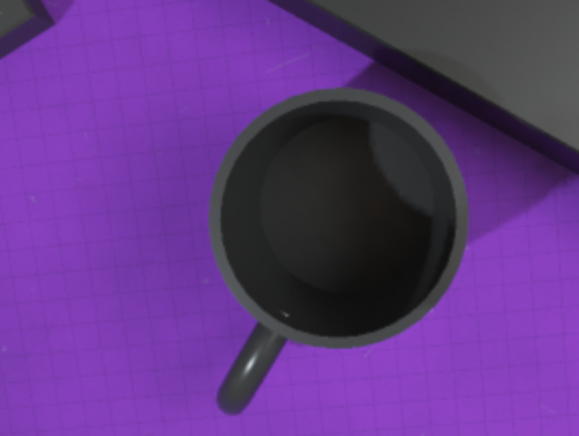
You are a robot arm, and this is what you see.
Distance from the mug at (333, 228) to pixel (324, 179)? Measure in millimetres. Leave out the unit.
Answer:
17
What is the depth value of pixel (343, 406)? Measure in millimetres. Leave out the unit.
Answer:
295
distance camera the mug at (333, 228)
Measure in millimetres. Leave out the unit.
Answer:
288
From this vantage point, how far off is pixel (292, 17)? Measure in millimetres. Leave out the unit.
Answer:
289
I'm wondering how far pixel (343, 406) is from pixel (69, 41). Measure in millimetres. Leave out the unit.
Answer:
159
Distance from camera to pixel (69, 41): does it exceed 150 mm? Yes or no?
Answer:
yes
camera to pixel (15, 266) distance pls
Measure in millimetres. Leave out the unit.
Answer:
304
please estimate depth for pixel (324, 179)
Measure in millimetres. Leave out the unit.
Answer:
287
